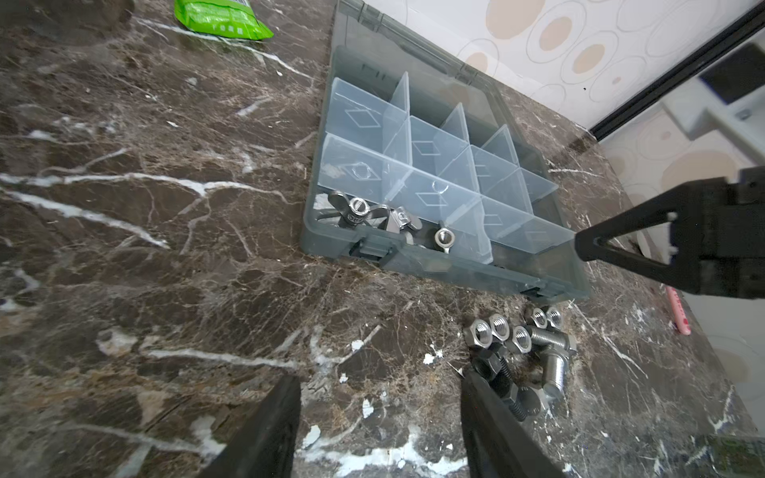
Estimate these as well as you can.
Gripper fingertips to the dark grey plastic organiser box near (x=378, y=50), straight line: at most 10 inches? No.
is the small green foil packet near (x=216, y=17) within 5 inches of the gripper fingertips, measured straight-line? No.
